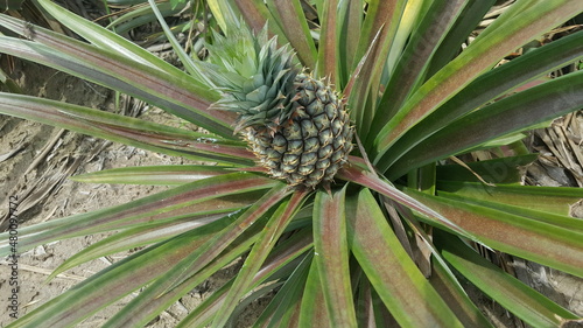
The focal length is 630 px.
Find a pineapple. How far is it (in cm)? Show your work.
Pixel: (281, 107)
Opposite edges: (217, 34), (334, 175)
Apparent span = √((334 − 217)² + (175 − 34)²) = 183 px
True span ≈ 21.3 cm
Depth = focal length × true span ÷ apparent span = 630 × 21.3 ÷ 183 = 73.3 cm
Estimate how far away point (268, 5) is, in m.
0.891
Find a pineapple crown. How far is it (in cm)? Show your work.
Pixel: (253, 77)
Opposite edges: (229, 30), (278, 125)
Apparent span = √((278 − 229)² + (125 − 30)²) = 107 px
True span ≈ 11.8 cm
Depth = focal length × true span ÷ apparent span = 630 × 11.8 ÷ 107 = 69.5 cm
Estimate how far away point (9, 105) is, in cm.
81.3
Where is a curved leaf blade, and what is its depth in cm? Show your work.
Pixel: (334, 257)
Opposite edges: (325, 192), (342, 326)
Apparent span = √((342 − 325)² + (326 − 192)²) = 135 px
True span ≈ 14.9 cm
Depth = focal length × true span ÷ apparent span = 630 × 14.9 ÷ 135 = 69.5 cm
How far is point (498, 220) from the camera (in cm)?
70.9
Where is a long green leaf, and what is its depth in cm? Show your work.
Pixel: (114, 280)
Opposite edges: (12, 327), (224, 224)
Apparent span = √((224 − 12)² + (327 − 224)²) = 236 px
True span ≈ 29.3 cm
Depth = focal length × true span ÷ apparent span = 630 × 29.3 ÷ 236 = 78.2 cm
